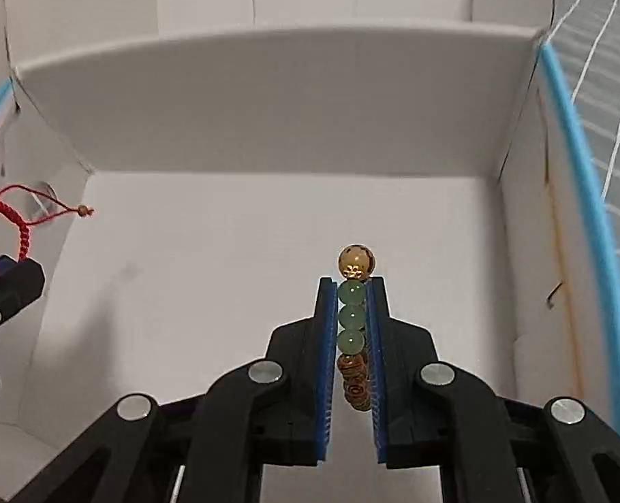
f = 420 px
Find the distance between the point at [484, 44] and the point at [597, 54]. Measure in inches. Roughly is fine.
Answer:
about 12 in
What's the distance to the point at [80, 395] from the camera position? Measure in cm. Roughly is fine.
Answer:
about 24 cm
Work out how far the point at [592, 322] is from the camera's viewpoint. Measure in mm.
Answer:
about 116 mm
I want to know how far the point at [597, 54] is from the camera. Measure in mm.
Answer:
about 335 mm
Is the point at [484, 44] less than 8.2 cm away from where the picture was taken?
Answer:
no
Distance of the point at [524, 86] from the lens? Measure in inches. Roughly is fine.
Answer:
about 7 in
